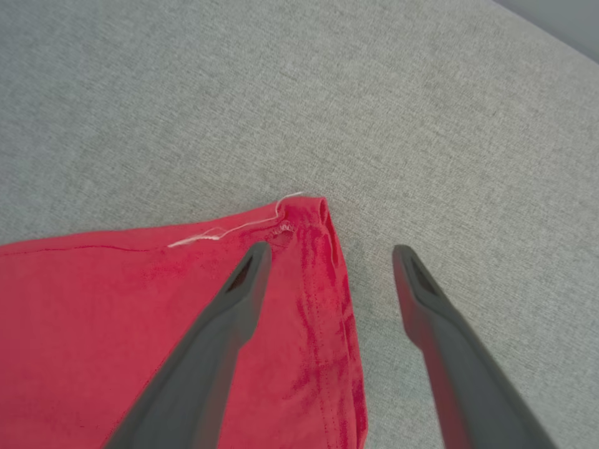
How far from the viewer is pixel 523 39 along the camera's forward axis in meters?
0.171

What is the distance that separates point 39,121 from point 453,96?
21.9cm

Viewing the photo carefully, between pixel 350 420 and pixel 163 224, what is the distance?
0.442 feet

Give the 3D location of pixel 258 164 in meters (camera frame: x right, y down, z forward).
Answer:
(-0.021, -0.031, 0.159)

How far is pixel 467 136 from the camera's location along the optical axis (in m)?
0.163

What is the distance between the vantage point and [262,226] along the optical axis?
15.5 centimetres

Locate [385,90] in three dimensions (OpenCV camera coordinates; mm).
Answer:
(46, -72, 162)

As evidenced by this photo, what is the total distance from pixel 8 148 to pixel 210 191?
109 mm

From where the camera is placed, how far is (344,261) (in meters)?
0.157

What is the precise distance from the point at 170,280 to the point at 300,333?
0.069m

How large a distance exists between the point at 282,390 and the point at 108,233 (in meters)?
0.116

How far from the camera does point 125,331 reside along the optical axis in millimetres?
154

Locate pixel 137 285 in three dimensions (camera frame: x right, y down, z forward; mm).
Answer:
(-79, 30, 155)

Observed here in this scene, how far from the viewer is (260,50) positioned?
16.3 centimetres

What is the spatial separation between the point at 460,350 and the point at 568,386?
0.163 metres

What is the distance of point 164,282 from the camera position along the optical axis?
0.155 m

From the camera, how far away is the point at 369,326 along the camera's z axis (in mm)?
160

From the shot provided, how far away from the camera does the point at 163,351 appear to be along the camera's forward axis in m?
0.153
